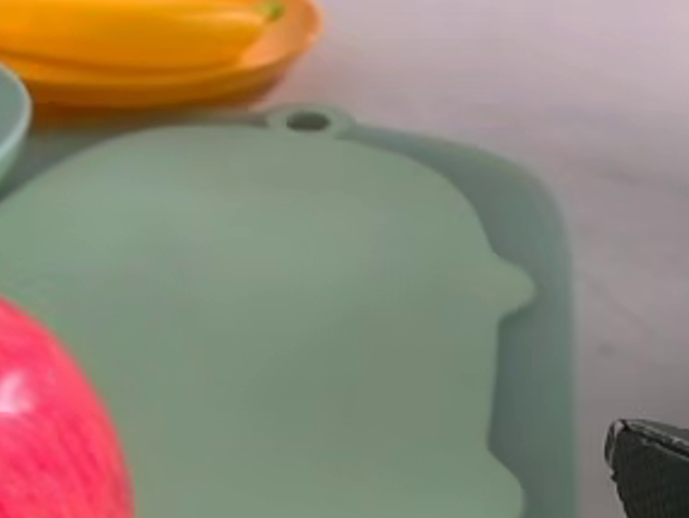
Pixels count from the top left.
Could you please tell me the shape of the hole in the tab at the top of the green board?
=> The hole looks oval.
Quick sanity check: the apple located at (x=30, y=514) more than 22 centimeters out from the camera? (yes/no)
=> No.
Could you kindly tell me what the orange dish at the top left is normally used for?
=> It is normally used for holding or serving food.
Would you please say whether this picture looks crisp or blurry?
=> Soft and somewhat blurry
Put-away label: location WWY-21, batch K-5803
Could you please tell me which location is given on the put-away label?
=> WWY-21
